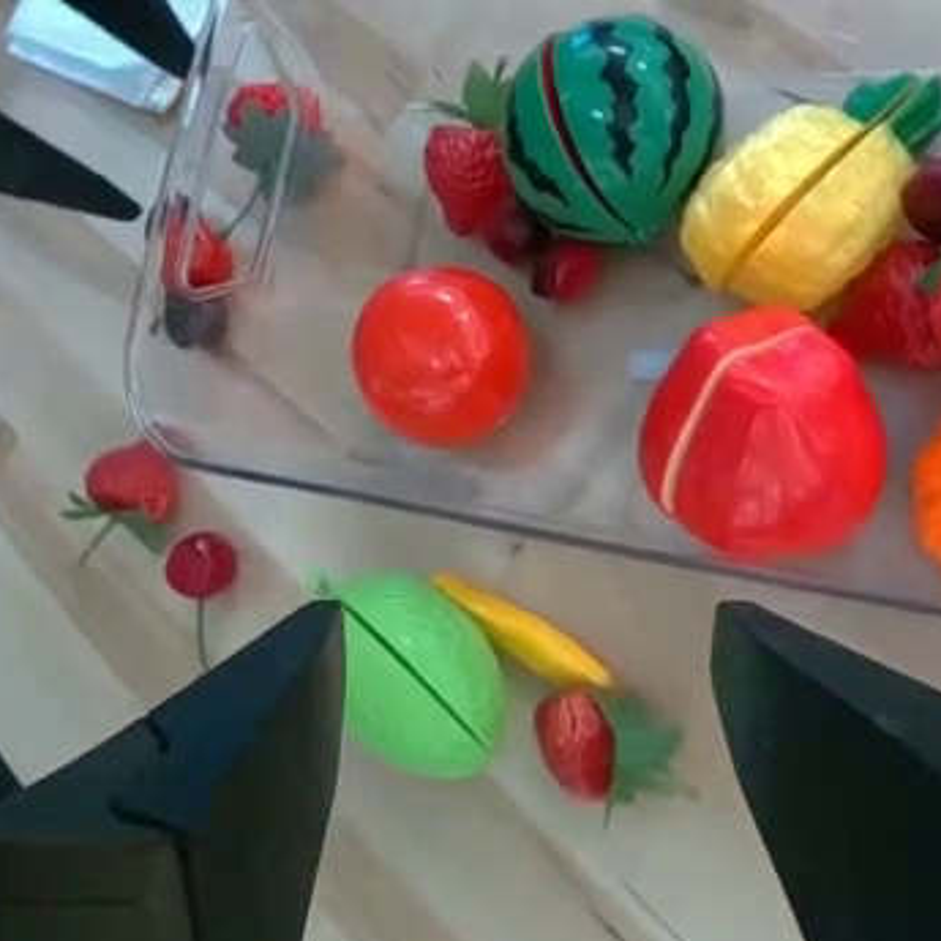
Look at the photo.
Between the red apple and the striped melon, the one closer to the gripper's fingertips is the red apple.
Considering only the image's vertical axis, the way the striped melon lies from the tomato near (437, 355) is up.
The sideways direction that takes the gripper away from the tomato near (437, 355) is right.
